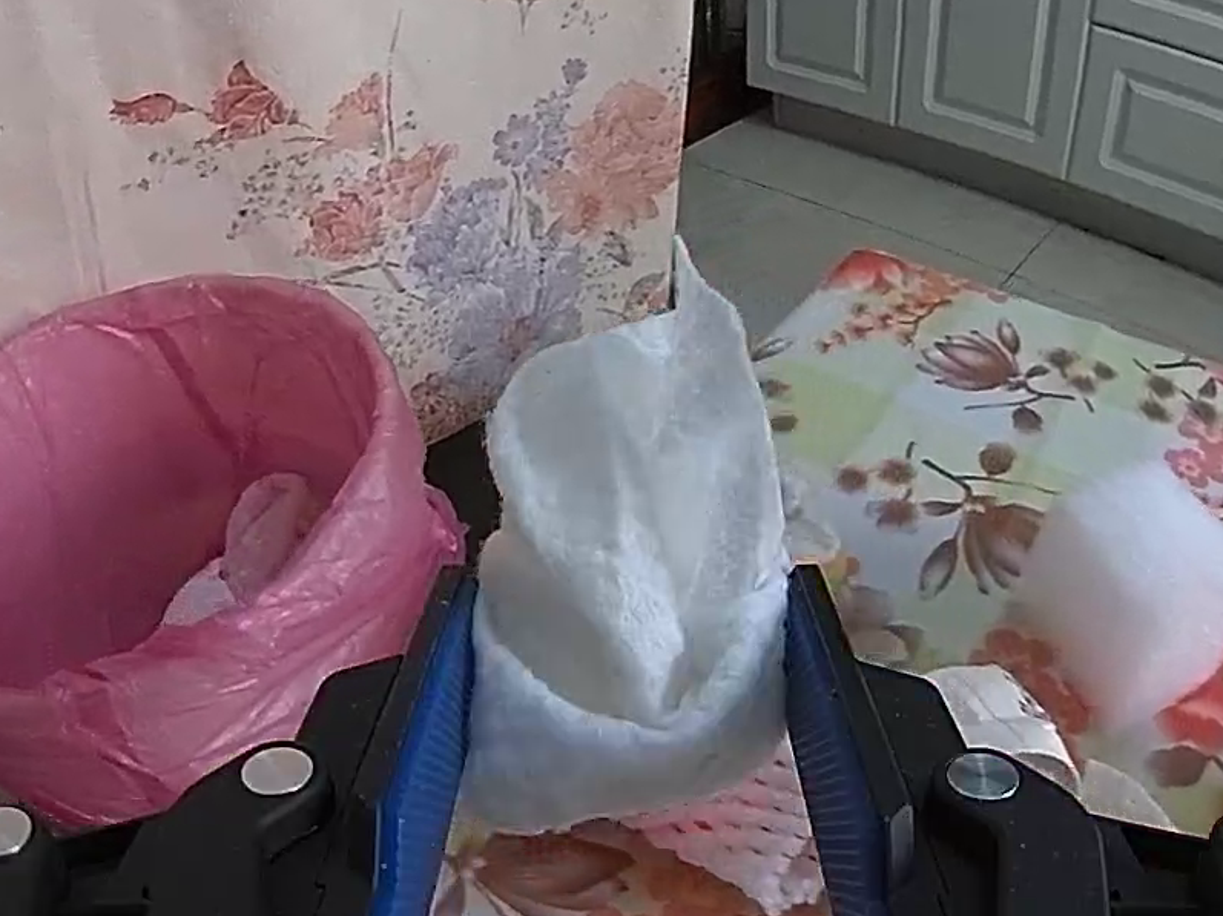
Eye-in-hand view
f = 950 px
How long is the white tissue near <632, 580> please (cm)?

6.2 centimetres

Who's farther from the camera here, the white foam block near <1136, 580> or the white tissue near <632, 580>?

The white foam block

check: width of the white tissue near <632, 580> < 7 centimetres? True or false?

True

Can you estimate how far the white foam block near <1136, 580> is from the white tissue near <632, 580> (cm)?

22.1 centimetres

